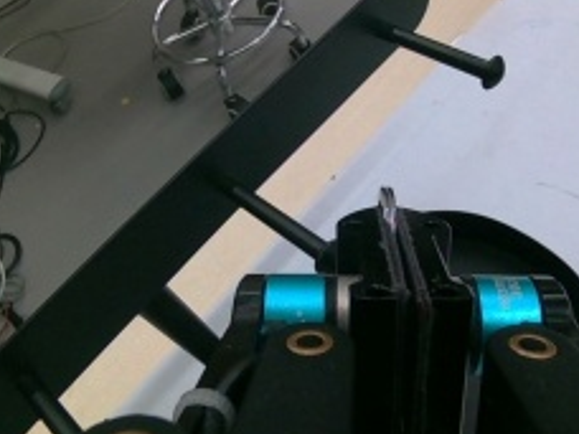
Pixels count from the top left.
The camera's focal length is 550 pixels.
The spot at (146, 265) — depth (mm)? 141 millimetres.
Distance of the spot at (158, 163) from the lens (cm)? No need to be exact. 129 centimetres.
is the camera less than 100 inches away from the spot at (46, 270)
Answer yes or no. Yes.
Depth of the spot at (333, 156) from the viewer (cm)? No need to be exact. 38 centimetres.
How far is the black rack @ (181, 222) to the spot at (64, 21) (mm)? 1714 millimetres.
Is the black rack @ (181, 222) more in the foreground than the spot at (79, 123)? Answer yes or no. Yes.
